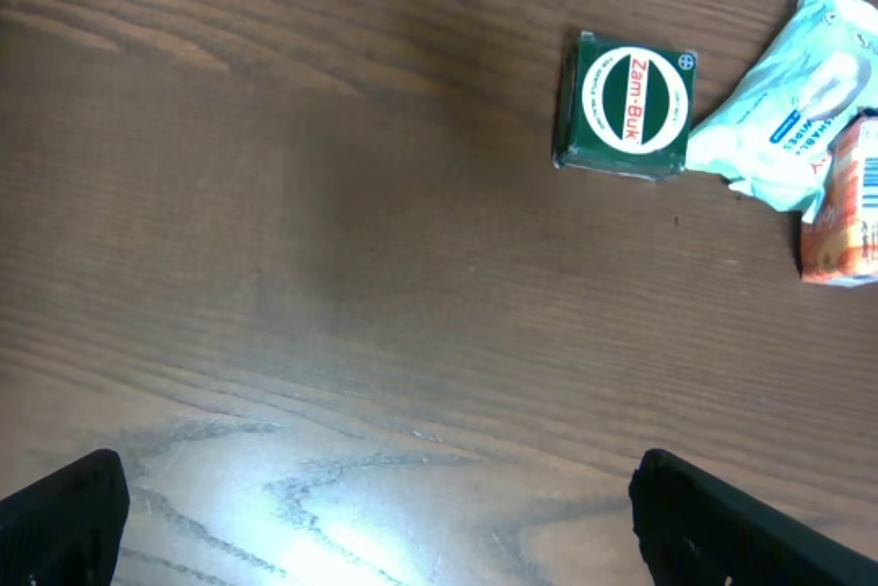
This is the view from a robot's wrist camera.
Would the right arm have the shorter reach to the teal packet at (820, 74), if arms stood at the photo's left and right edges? Yes
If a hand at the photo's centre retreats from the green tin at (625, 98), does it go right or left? Left
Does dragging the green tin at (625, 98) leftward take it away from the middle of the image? No
